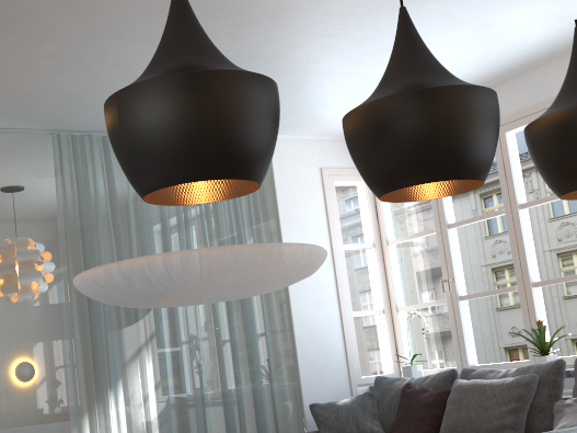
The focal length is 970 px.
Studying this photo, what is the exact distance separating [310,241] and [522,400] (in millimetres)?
2326

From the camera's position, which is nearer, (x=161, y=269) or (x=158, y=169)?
(x=158, y=169)

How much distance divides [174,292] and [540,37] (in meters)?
2.74

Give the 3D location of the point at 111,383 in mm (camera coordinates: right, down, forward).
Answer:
(-1180, 1110, 6356)

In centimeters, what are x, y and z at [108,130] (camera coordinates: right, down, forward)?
(-41, -20, 219)

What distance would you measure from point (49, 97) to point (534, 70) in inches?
125

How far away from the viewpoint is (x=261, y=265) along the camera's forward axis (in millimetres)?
5026

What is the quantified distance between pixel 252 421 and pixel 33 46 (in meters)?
3.24

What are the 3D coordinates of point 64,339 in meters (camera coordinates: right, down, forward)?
(-1.47, 0.81, 6.23)

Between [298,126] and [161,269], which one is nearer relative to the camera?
[161,269]

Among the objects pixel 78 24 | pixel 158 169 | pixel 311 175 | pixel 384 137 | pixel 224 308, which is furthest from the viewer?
pixel 311 175

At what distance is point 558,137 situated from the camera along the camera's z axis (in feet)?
9.55

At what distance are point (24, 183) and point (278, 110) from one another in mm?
4423

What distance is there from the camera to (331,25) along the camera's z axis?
528 centimetres

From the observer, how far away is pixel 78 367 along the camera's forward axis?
6.25m

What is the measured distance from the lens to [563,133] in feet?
9.52

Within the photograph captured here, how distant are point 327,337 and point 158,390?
149 centimetres

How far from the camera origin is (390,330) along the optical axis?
775 cm

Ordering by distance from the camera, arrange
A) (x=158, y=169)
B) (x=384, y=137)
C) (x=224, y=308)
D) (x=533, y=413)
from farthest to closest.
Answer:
1. (x=224, y=308)
2. (x=533, y=413)
3. (x=384, y=137)
4. (x=158, y=169)

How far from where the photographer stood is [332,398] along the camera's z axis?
732cm

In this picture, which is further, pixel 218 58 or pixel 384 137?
pixel 384 137

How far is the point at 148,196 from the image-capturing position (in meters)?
2.30

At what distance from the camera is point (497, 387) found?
584 cm
